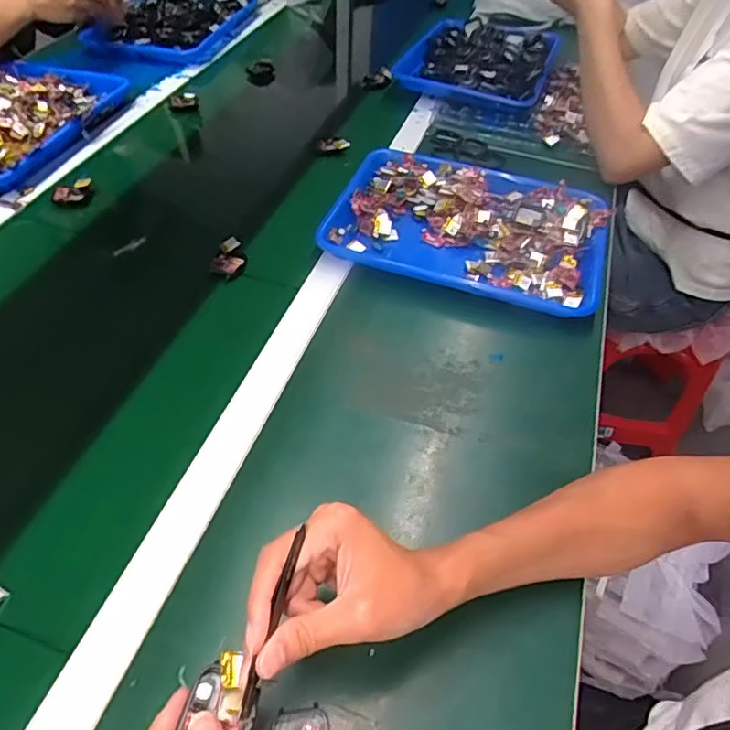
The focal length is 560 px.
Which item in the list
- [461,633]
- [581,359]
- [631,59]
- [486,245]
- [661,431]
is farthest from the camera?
[661,431]

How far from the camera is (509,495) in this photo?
48.1 centimetres

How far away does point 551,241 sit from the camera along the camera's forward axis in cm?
67.5

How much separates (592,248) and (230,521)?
1.722ft

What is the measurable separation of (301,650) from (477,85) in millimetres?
874

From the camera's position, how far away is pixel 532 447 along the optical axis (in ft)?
1.694

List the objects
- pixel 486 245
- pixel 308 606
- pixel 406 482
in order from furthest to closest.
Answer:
1. pixel 486 245
2. pixel 406 482
3. pixel 308 606

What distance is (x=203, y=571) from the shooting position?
0.437 m

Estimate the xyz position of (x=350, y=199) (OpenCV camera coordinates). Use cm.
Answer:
(-1.8, -21.1, 71.9)

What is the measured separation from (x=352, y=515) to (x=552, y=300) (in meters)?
0.378

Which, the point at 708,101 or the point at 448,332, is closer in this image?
the point at 448,332

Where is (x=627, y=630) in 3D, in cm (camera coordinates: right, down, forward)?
(41.7, 42.3, 89.4)

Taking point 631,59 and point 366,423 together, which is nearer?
point 366,423

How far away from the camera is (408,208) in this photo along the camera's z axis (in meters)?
0.733

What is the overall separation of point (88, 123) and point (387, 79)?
490mm

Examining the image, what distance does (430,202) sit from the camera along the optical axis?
0.733 meters

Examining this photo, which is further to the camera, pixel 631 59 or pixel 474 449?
pixel 631 59

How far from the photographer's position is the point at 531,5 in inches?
46.33

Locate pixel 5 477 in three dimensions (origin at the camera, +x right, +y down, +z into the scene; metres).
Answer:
(-0.499, 0.155, 0.779)

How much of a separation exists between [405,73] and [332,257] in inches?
18.35

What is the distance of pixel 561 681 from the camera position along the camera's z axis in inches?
15.15

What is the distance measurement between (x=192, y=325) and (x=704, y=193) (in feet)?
2.430

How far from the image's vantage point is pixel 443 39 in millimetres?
1045
